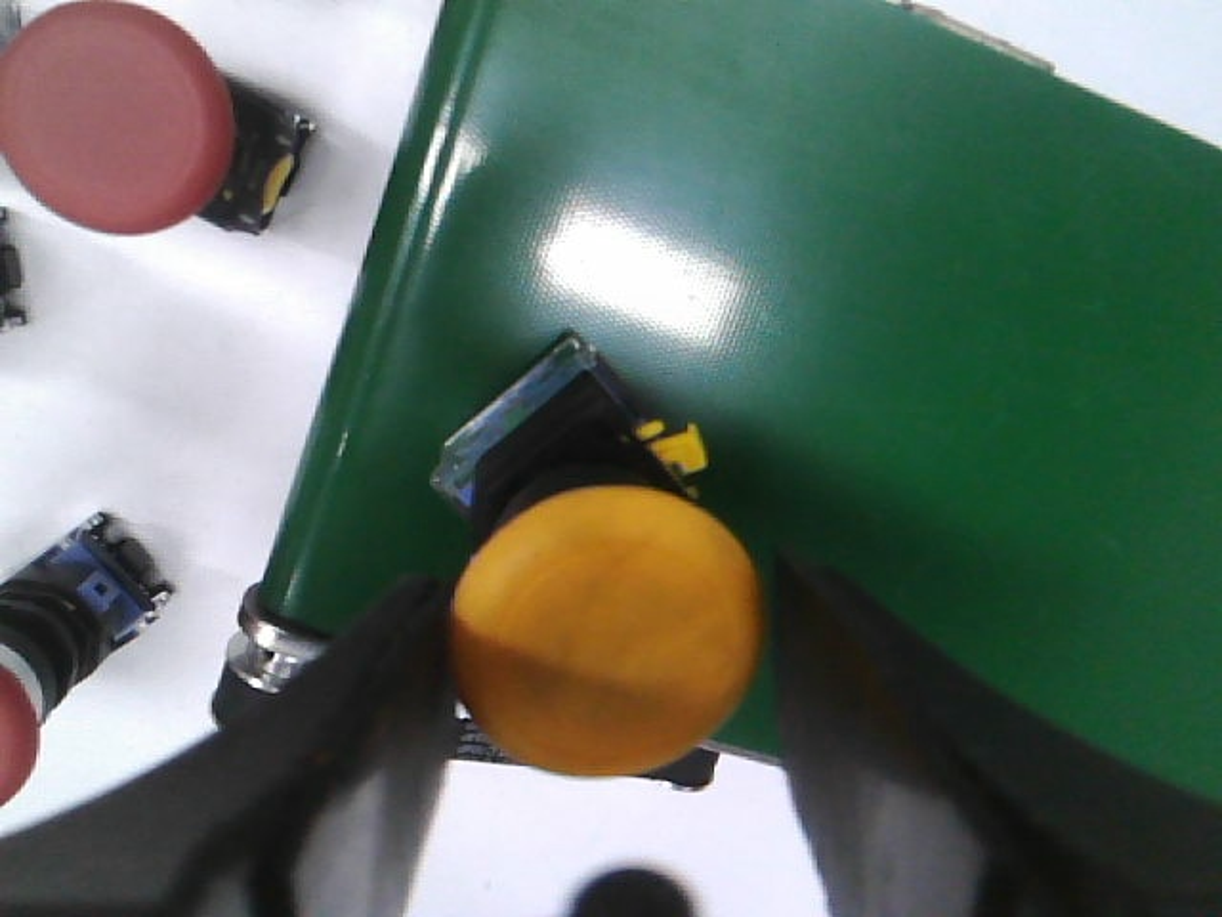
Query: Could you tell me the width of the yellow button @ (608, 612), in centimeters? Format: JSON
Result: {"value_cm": 3.8}
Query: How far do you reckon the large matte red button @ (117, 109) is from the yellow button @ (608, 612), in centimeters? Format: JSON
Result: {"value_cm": 12.3}
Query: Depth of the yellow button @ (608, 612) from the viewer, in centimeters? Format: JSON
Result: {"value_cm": 11.0}
